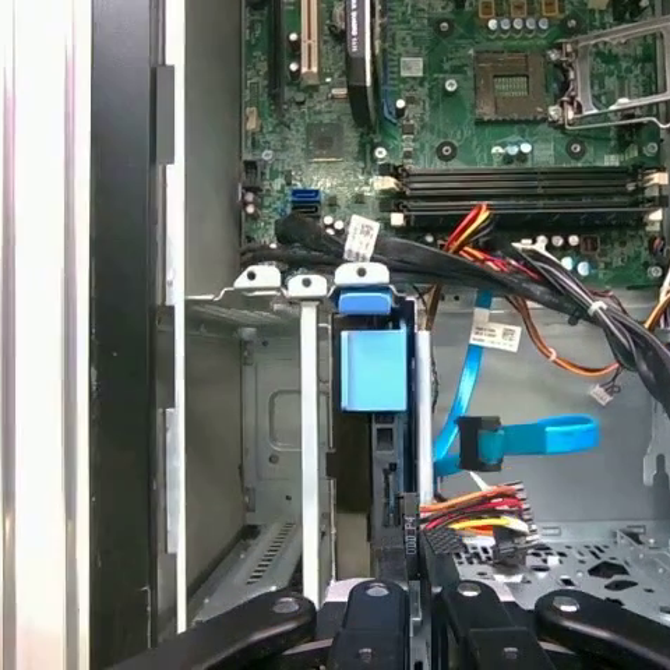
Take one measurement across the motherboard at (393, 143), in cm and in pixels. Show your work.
True size ≈ 24.4 cm
Opposite edges: (244, 143), (659, 143)
Size in pixels = 659 − 244 = 415 px
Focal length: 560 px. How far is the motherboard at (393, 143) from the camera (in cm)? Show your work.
Distance from the camera = focal length × true size / size in pixels = 560 × 24.4 / 415 = 32.9 cm
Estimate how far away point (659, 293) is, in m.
0.325
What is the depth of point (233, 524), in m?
0.299
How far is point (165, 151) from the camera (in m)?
0.174
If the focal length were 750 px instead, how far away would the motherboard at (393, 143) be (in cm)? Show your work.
Distance from the camera = focal length × true size / size in pixels = 750 × 24.4 / 415 = 44.1 cm
